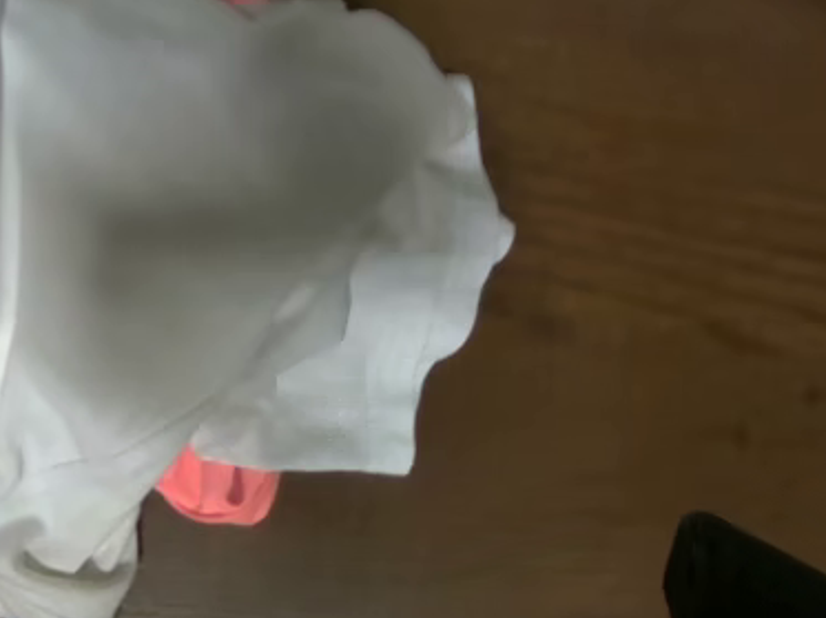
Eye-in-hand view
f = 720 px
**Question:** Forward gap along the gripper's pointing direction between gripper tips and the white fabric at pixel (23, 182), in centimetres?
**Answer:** Around 13 centimetres forward.

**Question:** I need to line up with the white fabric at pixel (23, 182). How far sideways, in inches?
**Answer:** Best guess: 3 inches left.

